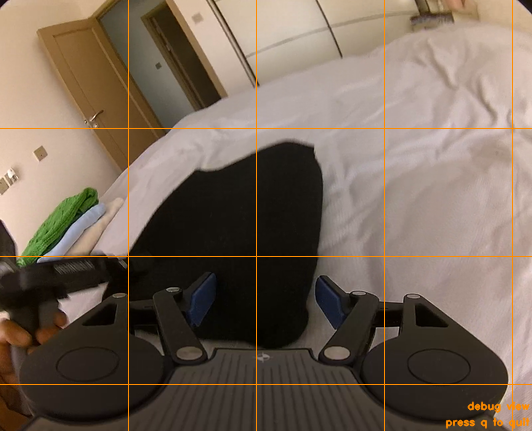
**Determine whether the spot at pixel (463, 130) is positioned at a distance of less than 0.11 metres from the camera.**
Nope.

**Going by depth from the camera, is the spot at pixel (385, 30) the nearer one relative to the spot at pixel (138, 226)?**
Nope.

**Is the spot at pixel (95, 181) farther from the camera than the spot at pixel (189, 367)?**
Yep.

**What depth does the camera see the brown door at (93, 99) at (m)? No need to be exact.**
1.4 metres.

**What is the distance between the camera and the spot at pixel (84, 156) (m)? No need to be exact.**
1.5 metres.

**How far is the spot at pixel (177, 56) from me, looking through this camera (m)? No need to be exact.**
2.7 metres.

